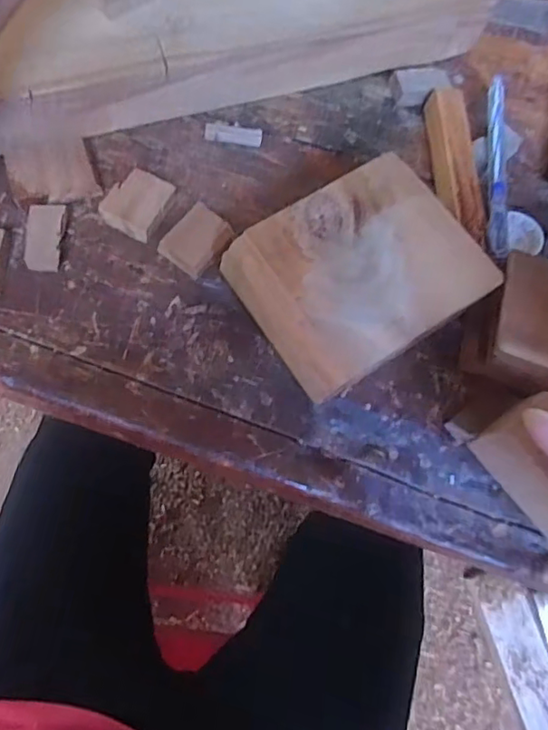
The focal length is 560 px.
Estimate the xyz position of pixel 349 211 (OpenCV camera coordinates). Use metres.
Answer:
(0.035, -0.075, 0.272)

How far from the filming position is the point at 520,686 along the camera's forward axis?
1154mm

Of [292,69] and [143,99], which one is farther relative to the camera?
[292,69]

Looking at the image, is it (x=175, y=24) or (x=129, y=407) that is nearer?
(x=129, y=407)

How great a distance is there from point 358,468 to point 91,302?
153 millimetres

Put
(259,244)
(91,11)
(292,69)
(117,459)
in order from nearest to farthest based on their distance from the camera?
(259,244) < (91,11) < (292,69) < (117,459)

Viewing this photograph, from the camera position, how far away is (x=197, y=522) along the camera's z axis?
1117mm

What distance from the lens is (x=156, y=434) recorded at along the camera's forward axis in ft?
0.85

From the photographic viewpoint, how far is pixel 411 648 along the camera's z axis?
1.951 feet

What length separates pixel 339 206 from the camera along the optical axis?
272 mm

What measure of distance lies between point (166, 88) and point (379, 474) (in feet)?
0.76

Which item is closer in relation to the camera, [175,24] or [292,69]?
[175,24]

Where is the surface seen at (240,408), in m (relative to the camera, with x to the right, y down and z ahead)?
(-0.017, 0.020, 0.269)

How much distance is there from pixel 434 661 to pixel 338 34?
113.5cm

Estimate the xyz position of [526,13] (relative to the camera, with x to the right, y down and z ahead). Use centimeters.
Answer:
(18.0, -25.5, 41.4)

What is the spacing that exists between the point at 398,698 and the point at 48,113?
578mm

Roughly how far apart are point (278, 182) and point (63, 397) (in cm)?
16.9

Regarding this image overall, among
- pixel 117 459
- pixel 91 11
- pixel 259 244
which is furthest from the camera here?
pixel 117 459

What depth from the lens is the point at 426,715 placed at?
1117 millimetres

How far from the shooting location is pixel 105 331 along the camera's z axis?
0.27m

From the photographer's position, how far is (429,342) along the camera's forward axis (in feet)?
0.98

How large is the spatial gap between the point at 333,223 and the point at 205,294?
7.3 centimetres

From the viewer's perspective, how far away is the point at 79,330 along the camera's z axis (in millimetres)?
263
